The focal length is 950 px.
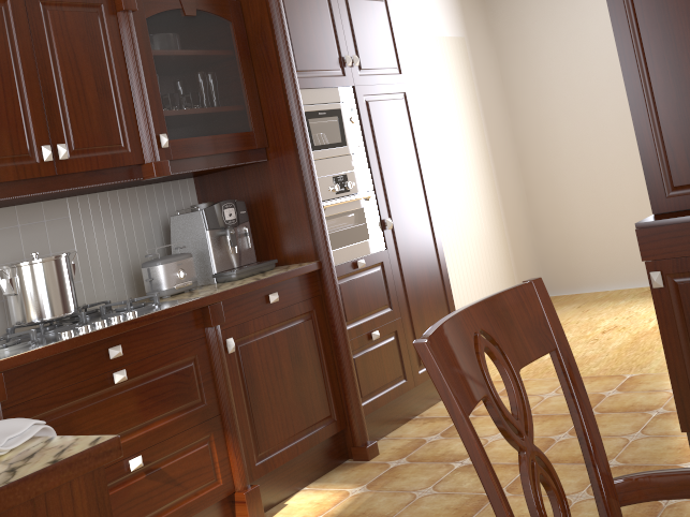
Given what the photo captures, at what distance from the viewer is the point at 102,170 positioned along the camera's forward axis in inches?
127

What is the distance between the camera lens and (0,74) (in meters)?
2.91

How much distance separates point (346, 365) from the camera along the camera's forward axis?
3903mm

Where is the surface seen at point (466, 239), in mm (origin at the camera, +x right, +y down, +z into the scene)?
(785, -125, 6187)

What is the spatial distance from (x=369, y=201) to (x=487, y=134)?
2.59 m

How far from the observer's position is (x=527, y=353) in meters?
1.17

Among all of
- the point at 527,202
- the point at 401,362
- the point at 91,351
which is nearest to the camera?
the point at 91,351

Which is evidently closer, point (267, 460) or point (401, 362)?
point (267, 460)

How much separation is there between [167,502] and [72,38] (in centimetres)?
156

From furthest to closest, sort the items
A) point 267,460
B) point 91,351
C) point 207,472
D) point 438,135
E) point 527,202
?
point 527,202, point 438,135, point 267,460, point 207,472, point 91,351

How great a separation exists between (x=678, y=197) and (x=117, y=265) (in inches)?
83.9

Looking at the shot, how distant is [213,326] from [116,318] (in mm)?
386

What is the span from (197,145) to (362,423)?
1.30m

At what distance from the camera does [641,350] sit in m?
4.85

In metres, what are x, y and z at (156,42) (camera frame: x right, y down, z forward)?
(-0.71, -0.80, 3.47)

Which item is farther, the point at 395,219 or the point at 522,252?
the point at 522,252

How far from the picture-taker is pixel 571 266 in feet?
22.8

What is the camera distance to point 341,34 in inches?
168

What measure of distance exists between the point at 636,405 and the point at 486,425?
1.99 ft

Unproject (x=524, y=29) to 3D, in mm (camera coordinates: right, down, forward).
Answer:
(1310, -1665, 6782)

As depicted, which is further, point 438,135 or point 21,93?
point 438,135

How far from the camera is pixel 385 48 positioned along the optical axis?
456 centimetres

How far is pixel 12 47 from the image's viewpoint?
296cm
